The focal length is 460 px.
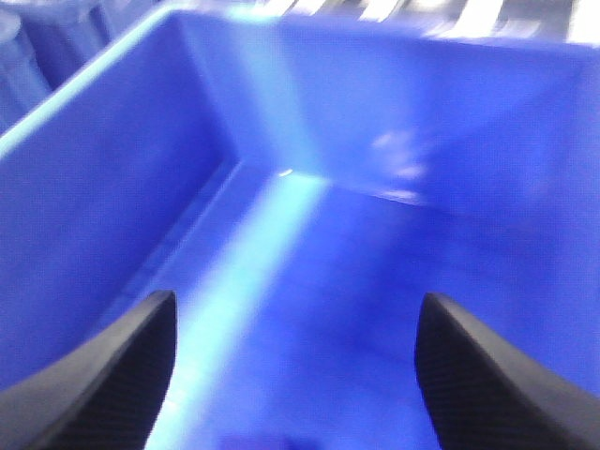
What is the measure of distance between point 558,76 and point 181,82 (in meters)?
0.292

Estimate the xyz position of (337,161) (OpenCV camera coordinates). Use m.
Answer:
(0.035, -0.045, 0.428)

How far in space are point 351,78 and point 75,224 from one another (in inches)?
9.21

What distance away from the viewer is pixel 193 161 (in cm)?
44.6

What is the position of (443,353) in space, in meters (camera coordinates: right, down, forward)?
(0.033, 0.033, 0.108)

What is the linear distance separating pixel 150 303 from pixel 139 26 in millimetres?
324

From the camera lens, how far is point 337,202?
1.483 ft

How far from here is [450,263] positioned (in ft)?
1.277

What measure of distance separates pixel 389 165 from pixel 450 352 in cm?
31.2

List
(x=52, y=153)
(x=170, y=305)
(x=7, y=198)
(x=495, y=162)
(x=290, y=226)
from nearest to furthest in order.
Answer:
1. (x=170, y=305)
2. (x=7, y=198)
3. (x=52, y=153)
4. (x=495, y=162)
5. (x=290, y=226)

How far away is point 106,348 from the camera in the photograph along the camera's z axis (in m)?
0.088

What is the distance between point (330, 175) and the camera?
1.458 ft

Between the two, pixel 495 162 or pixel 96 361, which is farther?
pixel 495 162

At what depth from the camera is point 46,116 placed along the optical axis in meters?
0.309

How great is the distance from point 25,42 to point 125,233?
0.210 metres

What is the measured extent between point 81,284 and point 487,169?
32.7 cm

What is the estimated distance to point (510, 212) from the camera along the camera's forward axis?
0.381 m

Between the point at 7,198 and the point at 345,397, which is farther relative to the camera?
the point at 345,397

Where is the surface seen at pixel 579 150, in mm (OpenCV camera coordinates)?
(160, -35, 268)

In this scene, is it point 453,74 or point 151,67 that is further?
point 151,67

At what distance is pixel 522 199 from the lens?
14.42 inches

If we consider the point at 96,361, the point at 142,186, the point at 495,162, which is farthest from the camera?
the point at 142,186

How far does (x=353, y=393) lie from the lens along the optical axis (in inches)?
12.91
